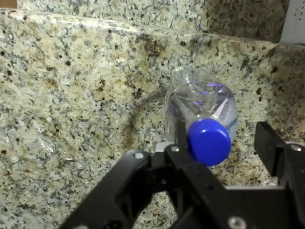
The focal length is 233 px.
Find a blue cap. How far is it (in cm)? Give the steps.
Pixel: (209, 142)
Endpoints: (202, 119), (216, 164)
Size in pixels = √((216 - 202)² + (164 - 119)²) = 47 px
Real size ≈ 3.1 cm
Depth = focal length · real size / size in pixels = 233 · 3.1 / 47 = 15.4 cm
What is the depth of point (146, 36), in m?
0.298
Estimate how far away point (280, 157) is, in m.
0.132
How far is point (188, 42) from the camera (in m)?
0.302
